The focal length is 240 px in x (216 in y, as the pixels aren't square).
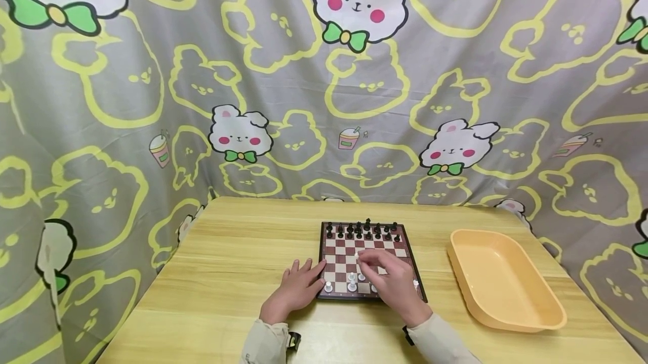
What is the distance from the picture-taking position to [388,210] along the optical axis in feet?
2.556

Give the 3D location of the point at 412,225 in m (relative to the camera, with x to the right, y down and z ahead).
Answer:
(0.266, 0.144, 0.711)

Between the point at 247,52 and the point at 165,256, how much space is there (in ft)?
1.880

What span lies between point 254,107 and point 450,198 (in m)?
0.670

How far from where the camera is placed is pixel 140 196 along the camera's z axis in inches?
19.65

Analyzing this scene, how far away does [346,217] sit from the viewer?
29.59 inches

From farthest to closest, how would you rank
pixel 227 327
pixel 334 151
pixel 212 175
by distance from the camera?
pixel 212 175 → pixel 334 151 → pixel 227 327

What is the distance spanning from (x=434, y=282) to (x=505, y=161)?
0.434 metres

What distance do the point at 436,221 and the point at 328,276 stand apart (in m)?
0.404

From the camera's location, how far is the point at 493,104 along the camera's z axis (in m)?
0.589

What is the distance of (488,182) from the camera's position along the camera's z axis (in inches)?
27.96

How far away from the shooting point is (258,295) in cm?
52.8

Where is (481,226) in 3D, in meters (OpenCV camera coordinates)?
(0.476, 0.146, 0.713)

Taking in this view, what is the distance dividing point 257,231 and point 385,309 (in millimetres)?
405

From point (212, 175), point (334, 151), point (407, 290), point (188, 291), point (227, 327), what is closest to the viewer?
point (407, 290)

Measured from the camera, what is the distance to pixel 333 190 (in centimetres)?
77.4

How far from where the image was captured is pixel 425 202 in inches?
31.00

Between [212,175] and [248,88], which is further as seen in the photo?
[212,175]

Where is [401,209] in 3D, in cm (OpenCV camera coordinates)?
(25.9, 9.7, 78.3)

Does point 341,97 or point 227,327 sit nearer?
point 227,327

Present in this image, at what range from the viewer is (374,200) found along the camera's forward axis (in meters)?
0.796

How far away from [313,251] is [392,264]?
26.5cm
